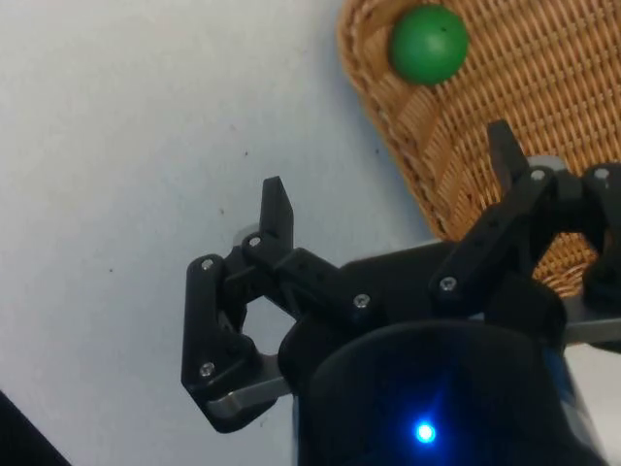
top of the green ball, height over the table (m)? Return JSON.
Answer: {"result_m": 0.032}
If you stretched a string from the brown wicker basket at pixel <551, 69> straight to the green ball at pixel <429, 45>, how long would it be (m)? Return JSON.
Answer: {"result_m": 0.086}
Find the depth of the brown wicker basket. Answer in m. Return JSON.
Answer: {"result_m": 0.366}
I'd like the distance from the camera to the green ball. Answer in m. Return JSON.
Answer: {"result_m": 0.337}
